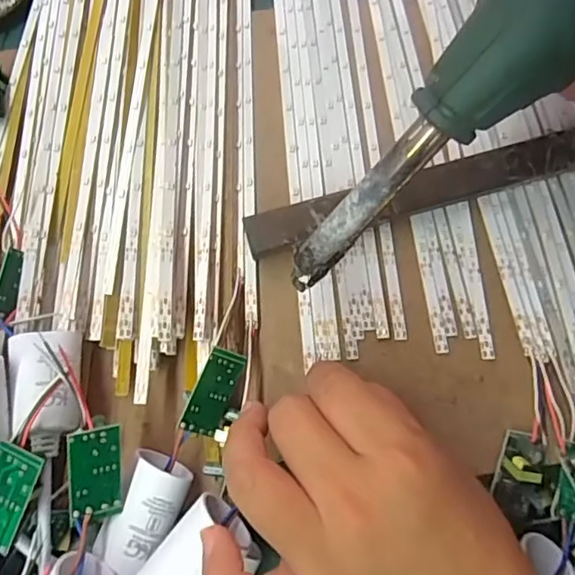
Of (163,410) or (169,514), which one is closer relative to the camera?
(169,514)

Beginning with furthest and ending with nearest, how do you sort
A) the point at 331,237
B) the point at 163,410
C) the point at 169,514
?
the point at 163,410 > the point at 169,514 > the point at 331,237

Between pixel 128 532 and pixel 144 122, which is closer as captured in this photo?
pixel 128 532

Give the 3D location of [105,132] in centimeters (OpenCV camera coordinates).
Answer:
(-10.1, -8.6, 27.7)

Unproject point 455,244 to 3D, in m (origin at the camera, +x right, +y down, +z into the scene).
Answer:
(0.087, -0.024, 0.282)

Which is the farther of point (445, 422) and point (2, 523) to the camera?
point (445, 422)

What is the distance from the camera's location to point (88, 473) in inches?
9.05

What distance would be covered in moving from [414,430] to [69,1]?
0.303m

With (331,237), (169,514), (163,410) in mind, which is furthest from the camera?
(163,410)

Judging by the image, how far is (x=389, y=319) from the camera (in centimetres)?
27.4

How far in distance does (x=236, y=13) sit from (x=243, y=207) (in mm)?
123

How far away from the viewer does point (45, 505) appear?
0.241 m

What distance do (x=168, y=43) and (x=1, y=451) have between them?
0.218 meters

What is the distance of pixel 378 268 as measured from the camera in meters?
0.279

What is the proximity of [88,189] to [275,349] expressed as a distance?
0.422 ft

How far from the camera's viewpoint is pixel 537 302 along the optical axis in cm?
28.0

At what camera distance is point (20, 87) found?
0.948 feet

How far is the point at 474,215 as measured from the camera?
283 millimetres

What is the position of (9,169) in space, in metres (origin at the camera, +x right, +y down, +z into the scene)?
(-0.158, -0.067, 0.285)

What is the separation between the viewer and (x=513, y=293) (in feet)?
0.919

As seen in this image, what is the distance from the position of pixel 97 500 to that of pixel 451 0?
1.042ft

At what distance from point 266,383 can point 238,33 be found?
199mm

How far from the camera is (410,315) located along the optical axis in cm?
27.7
